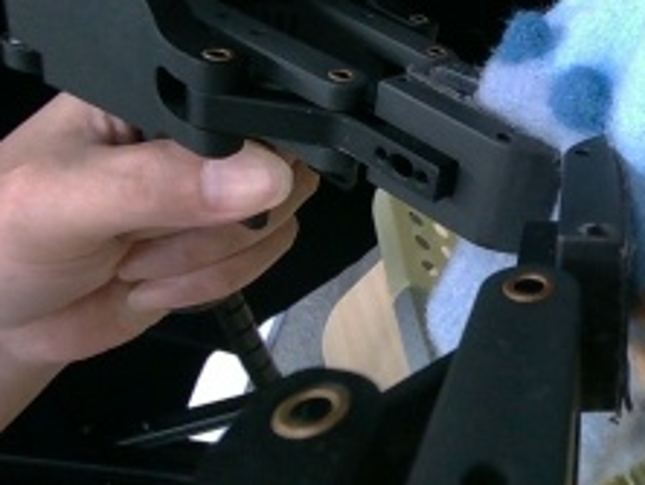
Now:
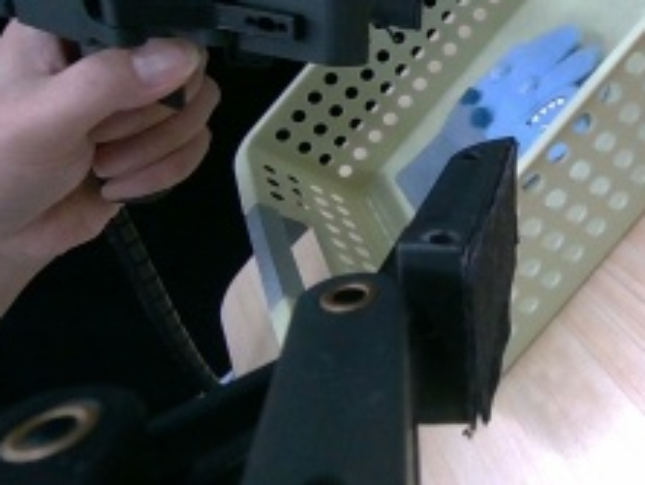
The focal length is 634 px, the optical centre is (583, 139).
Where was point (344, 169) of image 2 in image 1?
hidden
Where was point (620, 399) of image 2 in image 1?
out of view
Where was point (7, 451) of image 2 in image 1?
on the gripper
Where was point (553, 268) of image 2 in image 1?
out of view
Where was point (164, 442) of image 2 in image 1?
on the gripper
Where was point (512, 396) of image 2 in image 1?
out of view
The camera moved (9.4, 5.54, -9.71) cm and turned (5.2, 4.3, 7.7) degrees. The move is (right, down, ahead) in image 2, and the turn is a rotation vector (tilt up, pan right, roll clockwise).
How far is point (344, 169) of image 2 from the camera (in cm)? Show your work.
Match in image 1: hidden, so can't triangulate
Depth by eye ≈ 41.1 cm
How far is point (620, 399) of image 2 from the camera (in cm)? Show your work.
Match in image 1: out of view, so can't triangulate
Depth by eye ≈ 25.4 cm
